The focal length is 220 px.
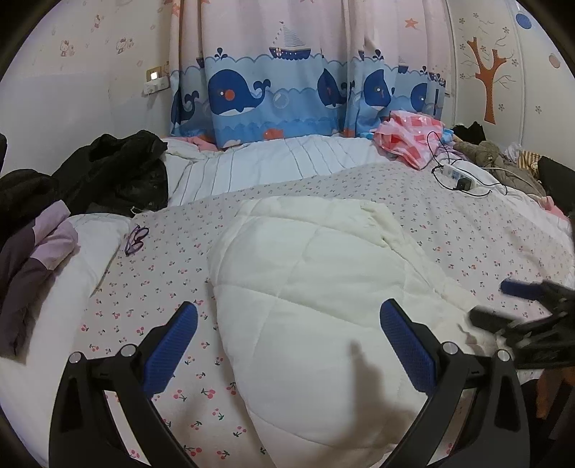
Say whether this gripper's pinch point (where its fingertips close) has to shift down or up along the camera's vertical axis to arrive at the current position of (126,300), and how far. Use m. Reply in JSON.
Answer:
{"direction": "down", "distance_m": 0.073}

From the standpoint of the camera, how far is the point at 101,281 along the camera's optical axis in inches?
12.86

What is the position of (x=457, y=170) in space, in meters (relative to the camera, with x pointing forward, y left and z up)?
(0.689, -0.704, 0.294)

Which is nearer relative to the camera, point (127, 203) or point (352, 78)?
point (127, 203)

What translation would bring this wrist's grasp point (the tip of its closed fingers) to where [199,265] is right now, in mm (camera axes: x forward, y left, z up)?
(257, 165, -10)

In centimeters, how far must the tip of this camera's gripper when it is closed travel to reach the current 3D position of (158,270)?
36.5

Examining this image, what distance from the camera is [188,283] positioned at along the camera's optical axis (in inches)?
13.83

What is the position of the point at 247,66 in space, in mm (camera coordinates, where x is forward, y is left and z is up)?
(787, 193, 821)

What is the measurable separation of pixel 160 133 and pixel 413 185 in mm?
1218

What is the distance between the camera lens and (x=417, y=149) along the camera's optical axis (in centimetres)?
74.0

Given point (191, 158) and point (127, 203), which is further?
point (191, 158)

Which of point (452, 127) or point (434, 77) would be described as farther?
point (452, 127)

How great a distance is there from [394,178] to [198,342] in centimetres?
72.0

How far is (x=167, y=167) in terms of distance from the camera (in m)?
0.714

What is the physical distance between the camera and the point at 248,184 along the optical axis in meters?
0.706

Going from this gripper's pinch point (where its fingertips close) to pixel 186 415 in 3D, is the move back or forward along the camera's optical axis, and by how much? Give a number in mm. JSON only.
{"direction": "forward", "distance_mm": 37}

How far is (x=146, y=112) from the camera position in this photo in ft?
2.878

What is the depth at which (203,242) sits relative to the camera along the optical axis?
451 mm

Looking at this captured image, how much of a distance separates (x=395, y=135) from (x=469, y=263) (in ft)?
2.237

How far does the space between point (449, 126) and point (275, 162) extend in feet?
4.931

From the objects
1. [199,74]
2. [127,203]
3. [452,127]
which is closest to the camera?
[127,203]

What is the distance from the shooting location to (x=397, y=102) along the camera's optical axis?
38.59 inches

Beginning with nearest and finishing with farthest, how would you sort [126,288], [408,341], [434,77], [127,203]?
[408,341] < [126,288] < [127,203] < [434,77]

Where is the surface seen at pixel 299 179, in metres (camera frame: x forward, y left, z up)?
(0.714, -0.035, 0.202)

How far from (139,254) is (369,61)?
123.7 cm

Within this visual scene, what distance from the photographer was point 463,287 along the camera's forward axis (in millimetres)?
288

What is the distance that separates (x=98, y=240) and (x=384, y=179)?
0.843 m
